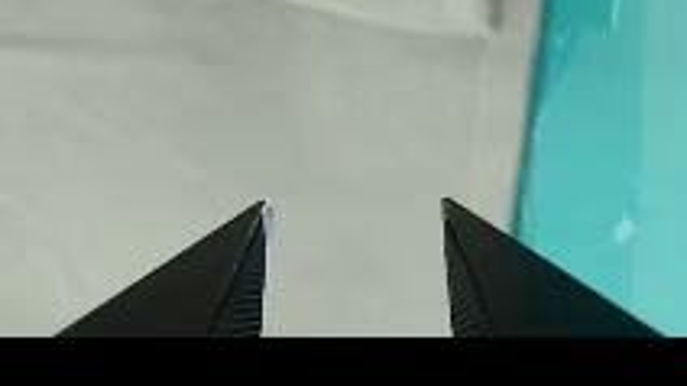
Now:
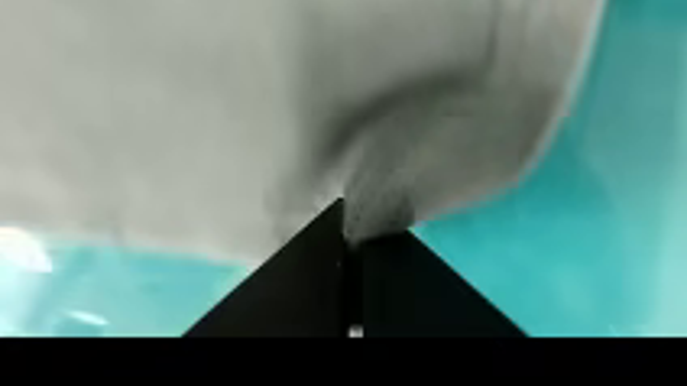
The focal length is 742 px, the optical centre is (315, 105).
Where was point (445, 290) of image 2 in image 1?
on the gripper
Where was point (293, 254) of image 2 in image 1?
on the gripper
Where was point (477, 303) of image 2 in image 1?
on the gripper
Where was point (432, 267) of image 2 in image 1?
on the gripper
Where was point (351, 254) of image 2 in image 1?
on the gripper
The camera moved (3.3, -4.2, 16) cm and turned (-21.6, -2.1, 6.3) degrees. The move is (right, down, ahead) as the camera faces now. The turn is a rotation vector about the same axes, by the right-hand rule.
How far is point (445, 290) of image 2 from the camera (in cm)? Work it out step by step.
Same point in image 1: it moves with the camera, so can't triangulate
Depth by eye ~ 12.1 cm
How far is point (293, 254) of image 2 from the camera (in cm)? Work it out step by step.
Same point in image 1: it moves with the camera, so can't triangulate
Depth by eye ~ 13.5 cm
